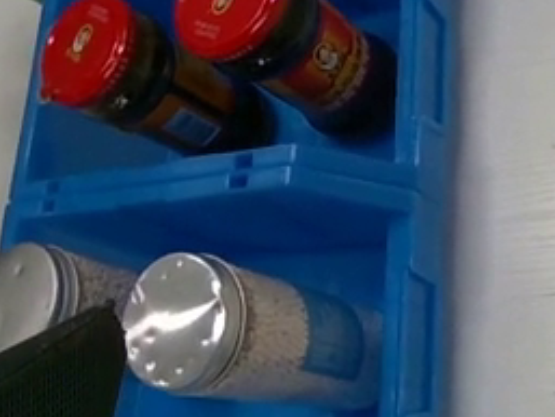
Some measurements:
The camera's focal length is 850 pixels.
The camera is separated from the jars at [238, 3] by 16 inches.
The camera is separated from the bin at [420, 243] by 17 inches.
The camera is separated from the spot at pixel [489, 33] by 19 inches.
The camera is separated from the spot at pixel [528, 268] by 17 inches.
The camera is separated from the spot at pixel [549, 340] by 16 inches.
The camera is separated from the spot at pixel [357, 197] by 16 inches.
